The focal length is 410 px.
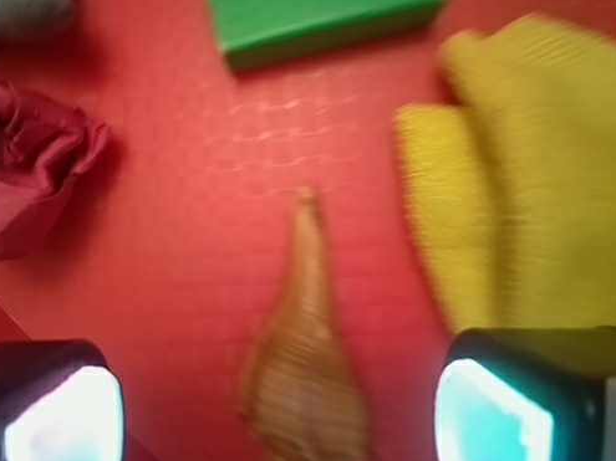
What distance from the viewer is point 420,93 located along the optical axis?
144 mm

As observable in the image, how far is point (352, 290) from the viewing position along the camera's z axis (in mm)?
141

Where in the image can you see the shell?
(306, 383)

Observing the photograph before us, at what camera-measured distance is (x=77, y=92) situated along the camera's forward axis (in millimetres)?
141

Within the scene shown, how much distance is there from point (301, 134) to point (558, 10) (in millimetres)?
104

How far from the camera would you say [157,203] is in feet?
0.461

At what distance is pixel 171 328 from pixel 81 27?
0.385 feet

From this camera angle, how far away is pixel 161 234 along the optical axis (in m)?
0.140

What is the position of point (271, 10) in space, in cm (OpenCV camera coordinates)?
(-1.1, -7.2, 13.0)

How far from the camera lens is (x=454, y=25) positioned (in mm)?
145

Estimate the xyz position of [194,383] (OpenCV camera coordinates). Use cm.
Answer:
(-3.9, 5.3, 13.9)

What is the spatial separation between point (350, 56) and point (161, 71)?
68 millimetres

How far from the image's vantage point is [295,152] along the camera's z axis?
14.2cm

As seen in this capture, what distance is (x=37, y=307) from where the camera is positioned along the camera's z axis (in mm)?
137

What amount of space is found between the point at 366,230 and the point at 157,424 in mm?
99
